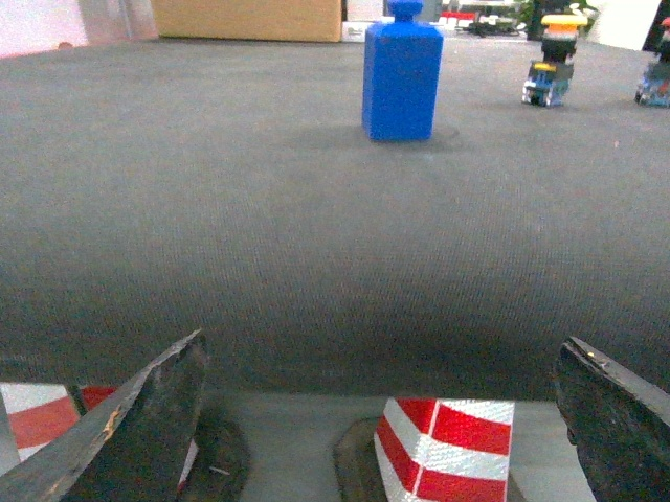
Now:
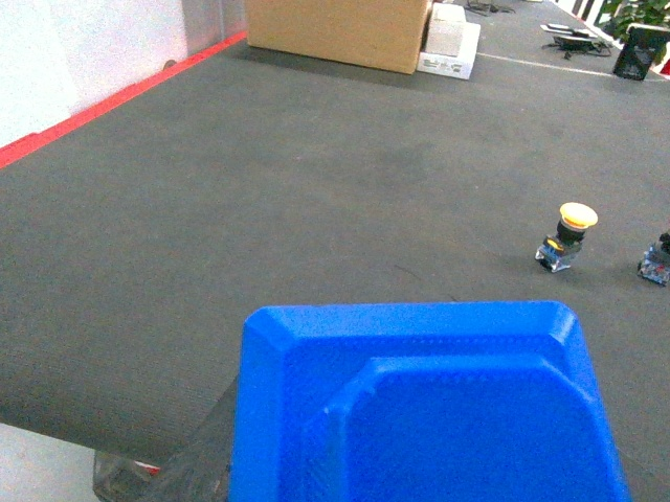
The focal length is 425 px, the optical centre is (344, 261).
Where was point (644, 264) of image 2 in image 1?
[643, 88]
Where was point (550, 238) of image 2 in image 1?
[537, 62]
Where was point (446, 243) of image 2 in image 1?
hidden
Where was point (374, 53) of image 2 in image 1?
[295, 25]
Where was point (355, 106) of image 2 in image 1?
[282, 55]
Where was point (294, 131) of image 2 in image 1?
[216, 65]
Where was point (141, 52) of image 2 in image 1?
[24, 19]
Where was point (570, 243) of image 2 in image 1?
[561, 60]
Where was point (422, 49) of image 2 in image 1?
[344, 19]
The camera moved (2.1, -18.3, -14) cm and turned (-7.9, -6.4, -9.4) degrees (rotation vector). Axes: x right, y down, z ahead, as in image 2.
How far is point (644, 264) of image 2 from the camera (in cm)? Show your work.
In image 1: (643, 88)
Lens distortion: small
Without the rotation = (643, 88) rotated by (7.9, 6.4, 9.4) degrees = (779, 59)
Parallax in y = 59 − 264 = -205 px
Pixels from centre = 59 − 261 = -202 px
Depth = (focal length × move down − pixels from centre × move ahead) / parallax = (425 × (-18.3) − (-202) × (-14)) / (-205) = (-7777.5 − 2828) / (-205) = -10605.5 / (-205) = 51.7 cm
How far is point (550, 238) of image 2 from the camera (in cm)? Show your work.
In image 1: (537, 62)
Lens distortion: small
Without the rotation = (537, 62) rotated by (7.9, 6.4, 9.4) degrees = (656, 13)
Parallax in y = 13 − 238 = -225 px
Pixels from centre = 13 − 261 = -248 px
Depth = (focal length × move down − pixels from centre × move ahead) / parallax = (425 × (-18.3) − (-248) × (-14)) / (-225) = (-7777.5 − 3472) / (-225) = -11249.5 / (-225) = 50.0 cm
